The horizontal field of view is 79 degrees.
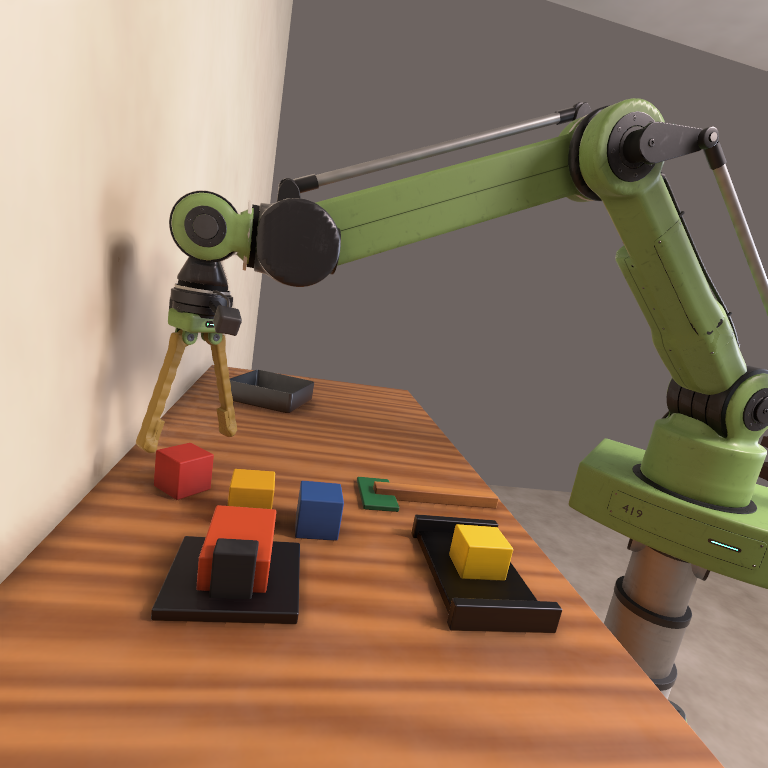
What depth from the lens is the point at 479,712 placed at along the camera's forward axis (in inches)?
13.83

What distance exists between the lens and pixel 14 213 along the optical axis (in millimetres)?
348

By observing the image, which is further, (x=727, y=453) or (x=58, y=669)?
(x=727, y=453)

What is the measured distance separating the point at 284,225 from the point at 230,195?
0.834 metres

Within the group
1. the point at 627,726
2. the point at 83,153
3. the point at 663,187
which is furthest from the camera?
the point at 663,187

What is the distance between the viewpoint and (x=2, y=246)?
33.9 centimetres

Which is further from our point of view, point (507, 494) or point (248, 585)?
point (507, 494)

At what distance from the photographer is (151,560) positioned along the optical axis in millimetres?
455

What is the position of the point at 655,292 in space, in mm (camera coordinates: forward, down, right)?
(715, -141, 419)

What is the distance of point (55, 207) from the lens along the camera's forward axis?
0.402 meters

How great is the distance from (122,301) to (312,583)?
1.355 feet

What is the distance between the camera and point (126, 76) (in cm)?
50.8

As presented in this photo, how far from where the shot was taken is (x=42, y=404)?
42.3 cm

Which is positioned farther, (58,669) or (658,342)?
(658,342)

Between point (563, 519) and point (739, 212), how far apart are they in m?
2.444

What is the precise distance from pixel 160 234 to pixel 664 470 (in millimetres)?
940

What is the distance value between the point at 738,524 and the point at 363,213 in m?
0.771

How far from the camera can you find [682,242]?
0.676m

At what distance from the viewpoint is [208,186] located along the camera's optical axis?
96.4 centimetres

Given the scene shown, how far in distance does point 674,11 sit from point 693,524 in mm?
2697

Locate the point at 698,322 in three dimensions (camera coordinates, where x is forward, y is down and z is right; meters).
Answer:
(0.723, -0.096, 0.490)

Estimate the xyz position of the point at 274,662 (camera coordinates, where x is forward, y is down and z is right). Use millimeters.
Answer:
(364, 218, -86)

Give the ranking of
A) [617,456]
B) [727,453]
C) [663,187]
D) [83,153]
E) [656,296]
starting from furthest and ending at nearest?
[617,456], [727,453], [656,296], [663,187], [83,153]
